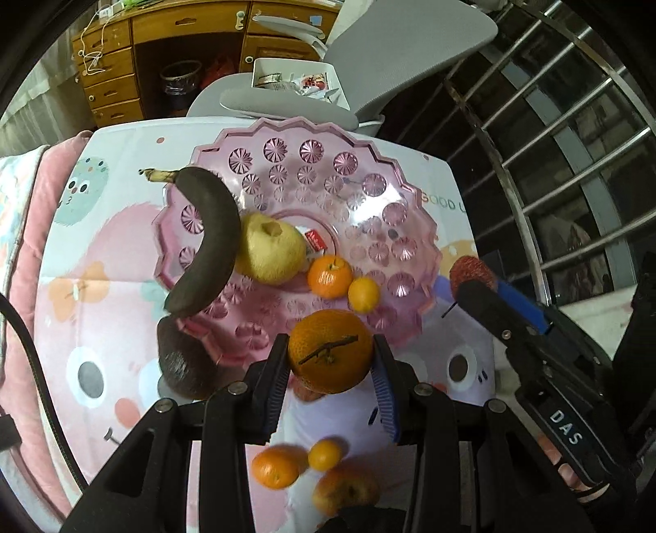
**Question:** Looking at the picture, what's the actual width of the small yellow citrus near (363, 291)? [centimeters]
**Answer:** Something like 3.0 cm.

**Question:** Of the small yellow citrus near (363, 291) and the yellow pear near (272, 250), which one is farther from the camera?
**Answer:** That would be the small yellow citrus.

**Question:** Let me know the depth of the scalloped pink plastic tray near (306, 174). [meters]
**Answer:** That's 0.282 m.

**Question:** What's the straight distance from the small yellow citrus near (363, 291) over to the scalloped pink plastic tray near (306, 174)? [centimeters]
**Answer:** It comes to 15.5 cm.

